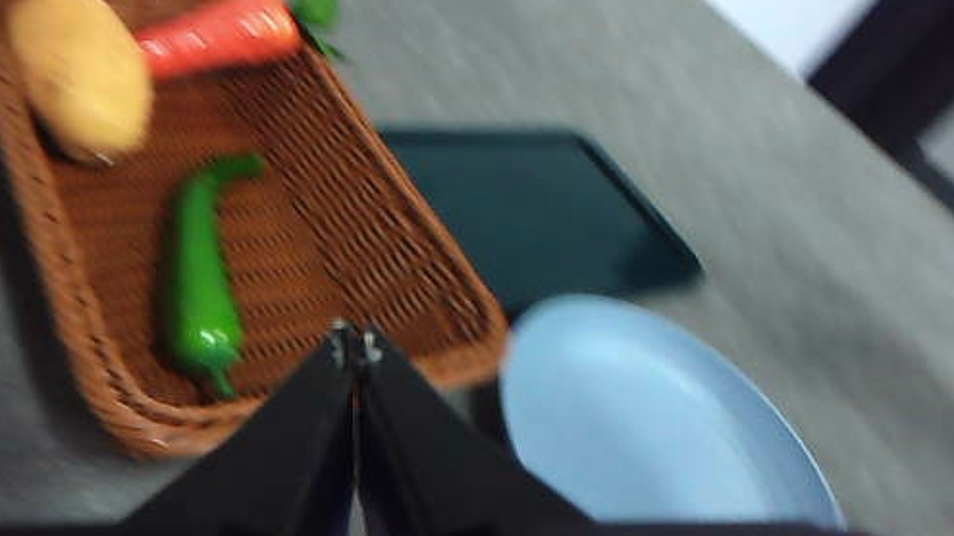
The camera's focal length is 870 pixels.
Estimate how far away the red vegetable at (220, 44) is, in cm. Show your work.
True size ≈ 3.6 cm
Edges: (207, 4), (228, 67)
Size in pixels = √((228 - 207)² + (67 - 4)²) = 66 px
Distance from the camera = focal length · true size / size in pixels = 870 · 3.6 / 66 = 47.5 cm
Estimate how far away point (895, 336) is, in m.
0.687
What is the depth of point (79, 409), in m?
0.352
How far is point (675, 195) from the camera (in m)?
0.705
